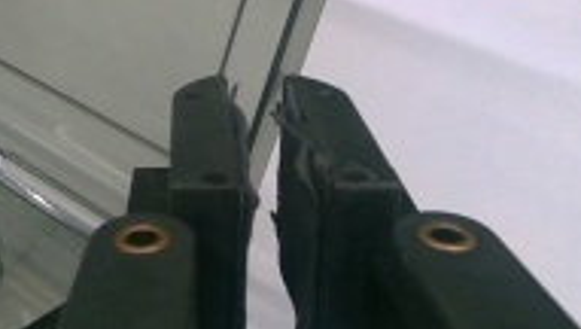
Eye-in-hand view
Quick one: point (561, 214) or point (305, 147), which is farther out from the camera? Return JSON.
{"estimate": "point (561, 214)"}
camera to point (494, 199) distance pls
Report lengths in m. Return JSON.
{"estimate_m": 0.188}
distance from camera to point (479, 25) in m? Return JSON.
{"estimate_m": 0.238}
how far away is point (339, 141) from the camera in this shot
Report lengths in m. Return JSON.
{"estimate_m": 0.087}
